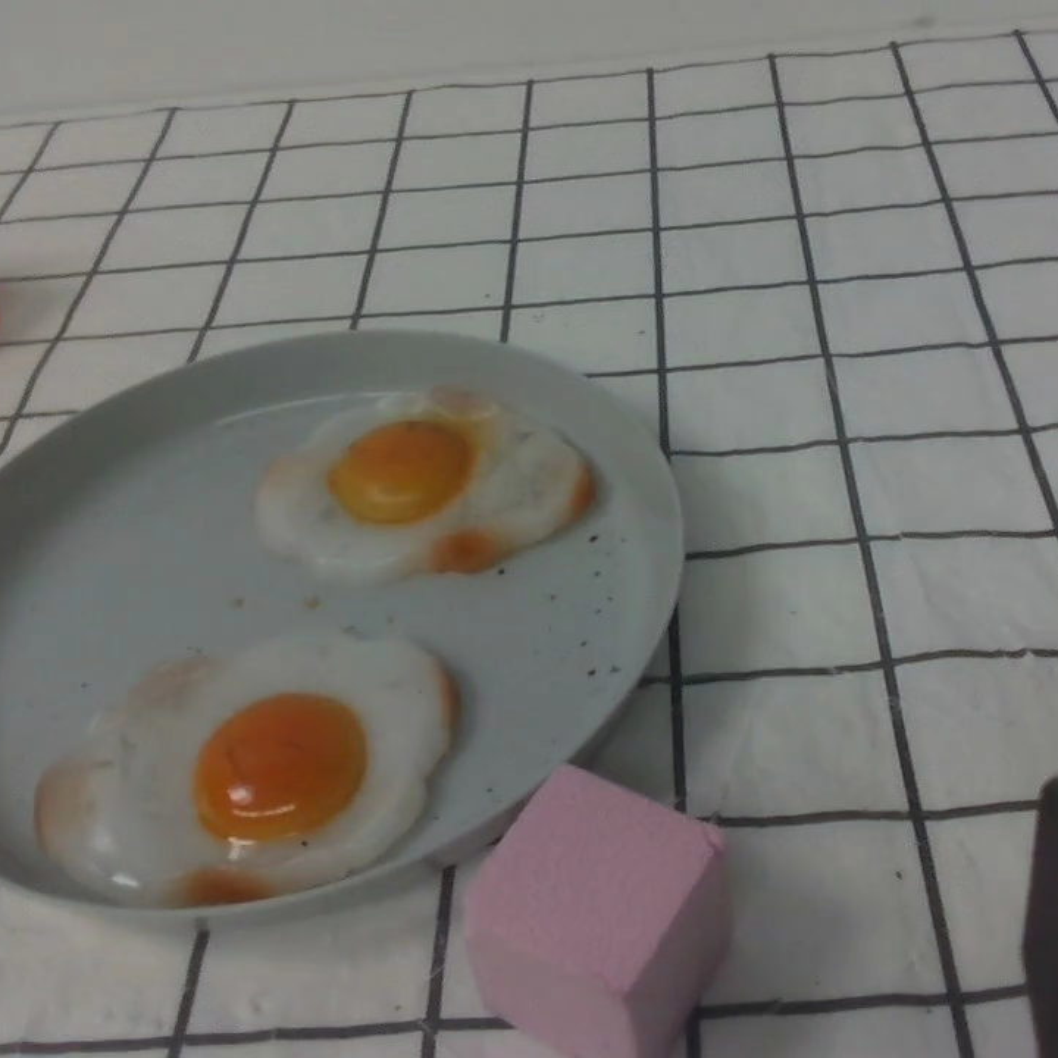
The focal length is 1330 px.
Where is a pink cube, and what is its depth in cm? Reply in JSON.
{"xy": [594, 905], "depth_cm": 22.1}
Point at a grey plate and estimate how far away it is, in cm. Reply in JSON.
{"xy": [99, 570], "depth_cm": 34.0}
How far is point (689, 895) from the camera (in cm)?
22.2
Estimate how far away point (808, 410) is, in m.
0.364
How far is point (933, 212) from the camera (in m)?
0.432
